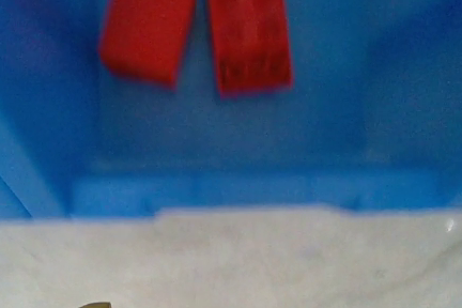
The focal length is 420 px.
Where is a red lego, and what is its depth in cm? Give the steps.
Position in the image: (248, 24)
Opposite edges: (210, 21), (285, 12)
Size in pixels = √((285 - 210)² + (21 - 12)²) = 76 px
Actual size ≈ 3.2 cm
Distance = focal length × actual size / size in pixels = 420 × 3.2 / 76 = 17.7 cm
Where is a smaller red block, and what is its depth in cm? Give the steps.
Position in the image: (151, 8)
Opposite edges: (108, 11), (188, 31)
Size in pixels = √((188 - 108)² + (31 - 11)²) = 82 px
Actual size ≈ 3.3 cm
Distance = focal length × actual size / size in pixels = 420 × 3.3 / 82 = 16.9 cm
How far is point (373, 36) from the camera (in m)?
0.19
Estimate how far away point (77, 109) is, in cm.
16.1
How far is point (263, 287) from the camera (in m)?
0.20
